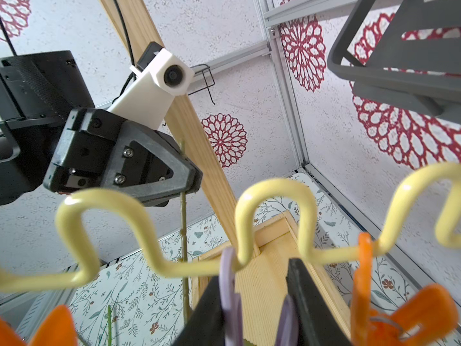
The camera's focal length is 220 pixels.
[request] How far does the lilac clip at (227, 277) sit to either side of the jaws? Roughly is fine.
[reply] It's 1 cm to the left.
